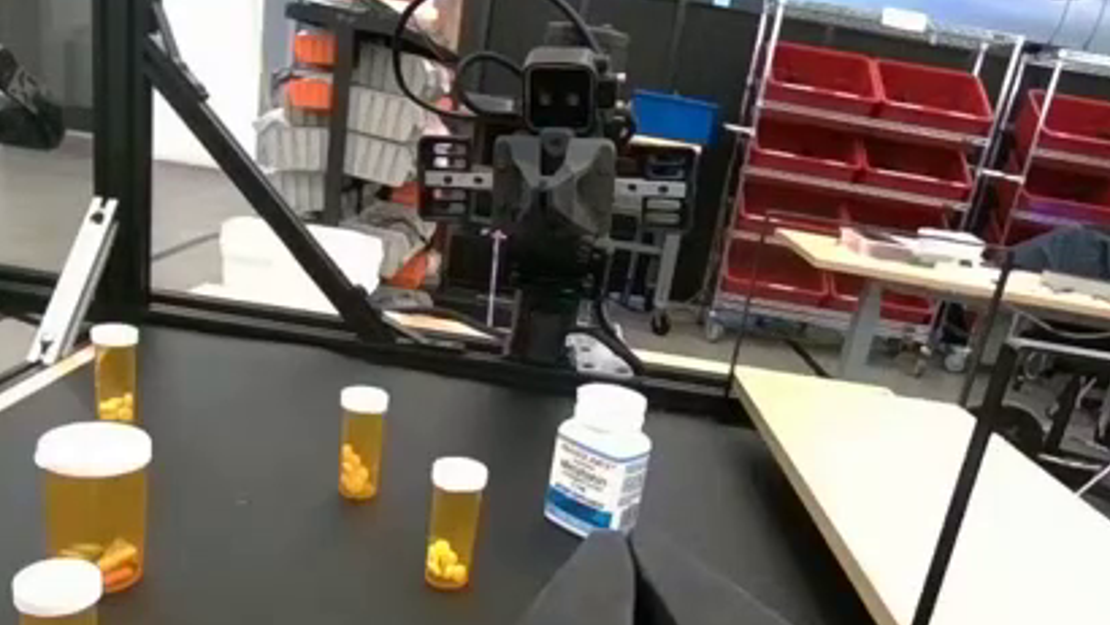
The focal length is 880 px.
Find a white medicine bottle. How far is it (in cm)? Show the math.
Pixel: (602, 450)
Edge pixels: (557, 452), (644, 469)
Size in pixels = sqrt((644 - 557)**2 + (469 - 452)**2) = 89 px
Actual size ~ 5.1 cm
Depth = focal length * actual size / size in pixels = 880 * 5.1 / 89 = 50.4 cm
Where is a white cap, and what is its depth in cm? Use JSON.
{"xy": [55, 585], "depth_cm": 29.3}
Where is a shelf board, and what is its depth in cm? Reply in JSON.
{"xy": [867, 125], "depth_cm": 409.4}
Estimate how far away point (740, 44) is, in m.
4.147
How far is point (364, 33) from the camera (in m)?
2.507
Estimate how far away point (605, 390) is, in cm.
51.0
